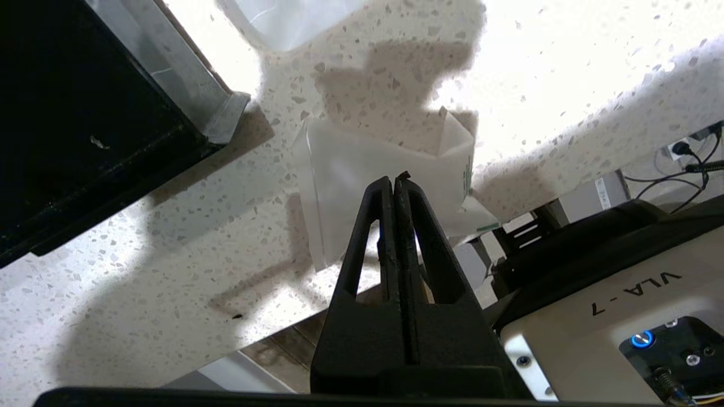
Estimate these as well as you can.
The z-distance from the camera to point 208,50 is 14.4 cm.
The distance of the black box at 85,129 from point 113,371 is about 18.4 cm.
Of the black box at 85,129 and point 263,243, the shallower in depth is the black box at 85,129.
Point 294,131 and the speckled off-white worktop at 169,242 differ in depth, and the closer of them is point 294,131.
Relative to the camera, point 30,384 sits at a depth of 25.0 cm.
The z-distance from the camera to point 241,311 is 22.4 cm.
Going straight from point 241,311 to point 30,384 covers 16.5 cm.
